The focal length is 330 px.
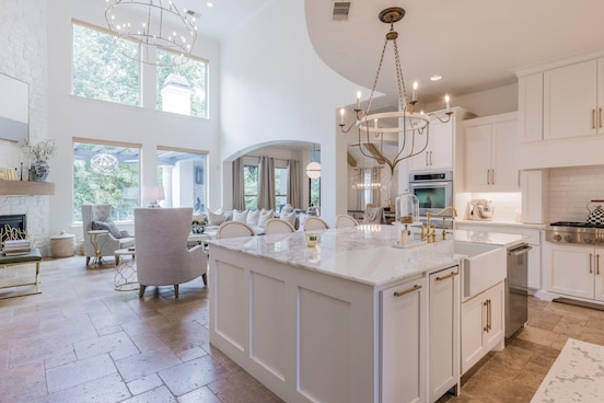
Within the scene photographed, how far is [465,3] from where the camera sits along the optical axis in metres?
2.65

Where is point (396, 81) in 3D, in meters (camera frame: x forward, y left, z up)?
(4.50, -1.31, 1.64)

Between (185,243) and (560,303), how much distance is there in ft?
14.7

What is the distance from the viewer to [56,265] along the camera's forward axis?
5.88 m

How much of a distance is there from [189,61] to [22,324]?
792 cm

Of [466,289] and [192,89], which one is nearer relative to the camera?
[466,289]

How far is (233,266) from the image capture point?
2337mm

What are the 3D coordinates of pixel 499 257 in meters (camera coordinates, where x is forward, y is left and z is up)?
(2.36, -1.48, -0.42)

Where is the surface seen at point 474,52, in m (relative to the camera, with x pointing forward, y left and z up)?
(3.52, -1.87, 1.61)

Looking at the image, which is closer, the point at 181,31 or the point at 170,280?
the point at 170,280

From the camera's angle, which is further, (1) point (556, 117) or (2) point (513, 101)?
(2) point (513, 101)

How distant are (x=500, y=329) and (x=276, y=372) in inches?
71.3

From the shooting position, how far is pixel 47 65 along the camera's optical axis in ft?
23.0

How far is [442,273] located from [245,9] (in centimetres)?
819

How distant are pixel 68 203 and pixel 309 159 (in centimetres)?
721

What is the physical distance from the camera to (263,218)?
7706 millimetres

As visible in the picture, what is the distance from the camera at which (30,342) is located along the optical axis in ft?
9.16

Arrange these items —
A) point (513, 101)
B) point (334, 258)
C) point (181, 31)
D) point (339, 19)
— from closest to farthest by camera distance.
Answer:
point (334, 258) < point (339, 19) < point (513, 101) < point (181, 31)

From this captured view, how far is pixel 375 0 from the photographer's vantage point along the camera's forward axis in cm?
264

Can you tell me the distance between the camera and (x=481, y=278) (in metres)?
2.12

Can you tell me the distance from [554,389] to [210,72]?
32.6 feet

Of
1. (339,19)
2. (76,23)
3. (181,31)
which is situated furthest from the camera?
(181,31)

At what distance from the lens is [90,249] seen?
578 cm
